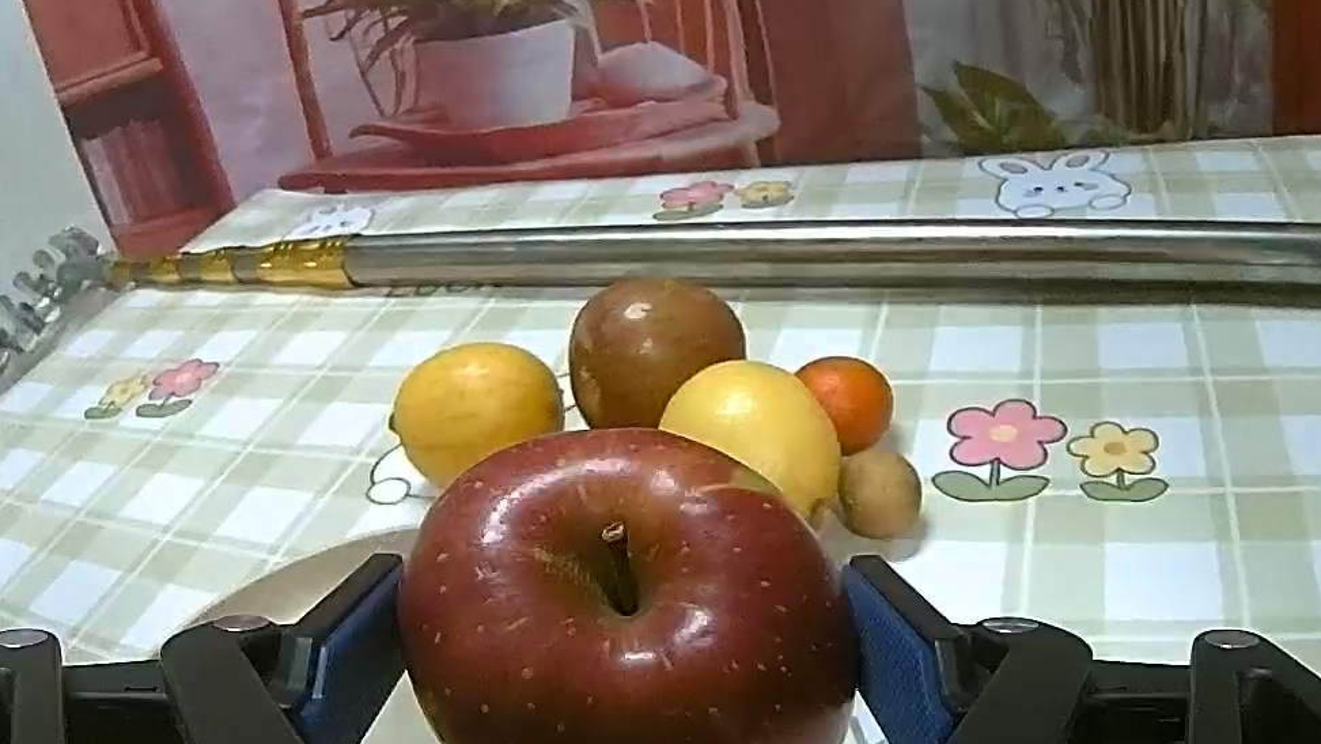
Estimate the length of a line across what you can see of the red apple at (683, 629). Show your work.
Physical size ≈ 5.5 cm
Endpoints: (400, 629), (852, 629)
Size in the image = 852 − 400 = 452 px
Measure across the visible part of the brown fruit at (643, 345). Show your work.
Physical size ≈ 6.1 cm
Endpoints: (575, 399), (712, 292)
Size in the image = √((712 − 575)² + (399 − 292)²) = 174 px
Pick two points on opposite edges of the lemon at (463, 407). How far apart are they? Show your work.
Physical size ≈ 5.9 cm
Endpoints: (399, 439), (547, 367)
Size in the image = √((547 − 399)² + (439 − 367)²) = 165 px
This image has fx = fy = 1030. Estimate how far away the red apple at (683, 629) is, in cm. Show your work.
Distance = focal length × physical size / size in the image = 1030 × 5.5 / 452 = 12.5 cm
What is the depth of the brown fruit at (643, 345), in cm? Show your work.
Distance = focal length × physical size / size in the image = 1030 × 6.1 / 174 = 36.1 cm
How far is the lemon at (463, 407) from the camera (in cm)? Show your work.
Distance = focal length × physical size / size in the image = 1030 × 5.9 / 165 = 36.8 cm
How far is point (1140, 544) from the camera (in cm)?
27.9
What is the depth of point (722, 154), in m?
0.817
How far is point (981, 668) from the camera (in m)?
0.095
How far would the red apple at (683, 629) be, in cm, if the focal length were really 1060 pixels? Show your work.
Distance = focal length × physical size / size in the image = 1060 × 5.5 / 452 = 12.9 cm
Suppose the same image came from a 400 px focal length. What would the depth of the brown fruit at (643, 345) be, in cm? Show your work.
Distance = focal length × physical size / size in the image = 400 × 6.1 / 174 = 14.0 cm
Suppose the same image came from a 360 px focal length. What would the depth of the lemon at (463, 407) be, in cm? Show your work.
Distance = focal length × physical size / size in the image = 360 × 5.9 / 165 = 12.9 cm
